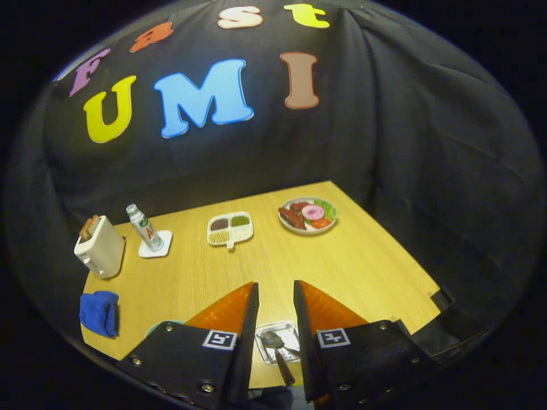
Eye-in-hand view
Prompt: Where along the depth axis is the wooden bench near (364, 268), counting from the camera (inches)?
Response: Depth: 17.1 in.

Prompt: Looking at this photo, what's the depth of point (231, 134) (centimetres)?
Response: That's 58.9 cm.

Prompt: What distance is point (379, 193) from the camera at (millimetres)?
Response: The camera is 740 mm from point (379, 193).

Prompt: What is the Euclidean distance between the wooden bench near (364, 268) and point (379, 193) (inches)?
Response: Roughly 18.4 in in a straight line.

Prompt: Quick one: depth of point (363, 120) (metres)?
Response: The depth is 0.609 m.

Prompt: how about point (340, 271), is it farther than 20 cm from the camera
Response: yes

